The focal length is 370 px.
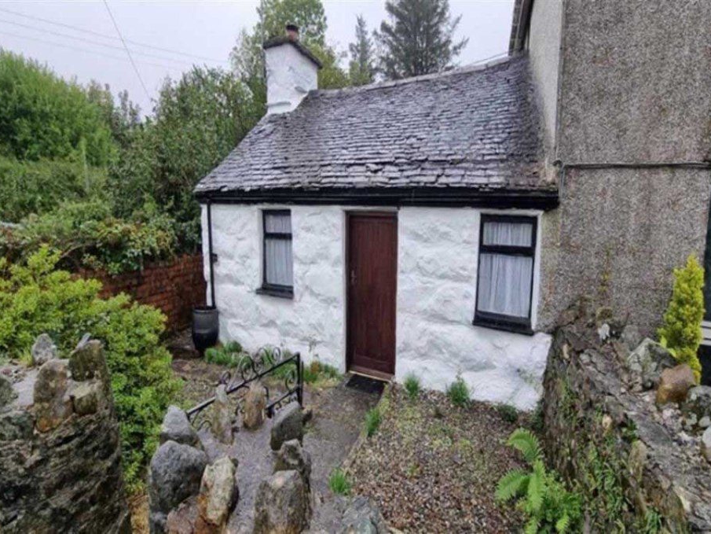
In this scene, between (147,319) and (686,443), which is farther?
(147,319)

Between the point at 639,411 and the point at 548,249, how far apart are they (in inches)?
88.5

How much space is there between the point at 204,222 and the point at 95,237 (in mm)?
1797

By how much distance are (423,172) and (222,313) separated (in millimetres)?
4677

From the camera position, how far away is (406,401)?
5.18m

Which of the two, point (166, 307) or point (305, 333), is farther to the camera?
point (166, 307)

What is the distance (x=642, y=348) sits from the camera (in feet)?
10.4

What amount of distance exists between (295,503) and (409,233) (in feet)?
13.5

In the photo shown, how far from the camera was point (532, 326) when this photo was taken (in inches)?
183

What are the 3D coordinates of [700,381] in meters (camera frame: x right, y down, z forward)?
(3.80, 1.26, 4.09)

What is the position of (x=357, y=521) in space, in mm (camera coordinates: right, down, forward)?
(7, 1219, 1789)

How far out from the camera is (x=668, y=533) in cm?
179

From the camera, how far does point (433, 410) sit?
16.1ft

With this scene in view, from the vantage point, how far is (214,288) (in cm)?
736

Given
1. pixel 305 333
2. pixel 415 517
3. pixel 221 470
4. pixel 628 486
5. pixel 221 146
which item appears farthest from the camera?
pixel 221 146

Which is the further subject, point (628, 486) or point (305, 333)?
point (305, 333)

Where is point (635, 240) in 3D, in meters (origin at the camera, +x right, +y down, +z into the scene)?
(2.99, -0.29, 3.97)

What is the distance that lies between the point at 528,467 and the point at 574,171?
3.24m

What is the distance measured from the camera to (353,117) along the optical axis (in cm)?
751

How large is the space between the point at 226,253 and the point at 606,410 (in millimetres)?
6304

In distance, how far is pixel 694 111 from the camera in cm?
359

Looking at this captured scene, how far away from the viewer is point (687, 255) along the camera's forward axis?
378 cm

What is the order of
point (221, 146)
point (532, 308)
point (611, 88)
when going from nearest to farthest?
point (611, 88) < point (532, 308) < point (221, 146)
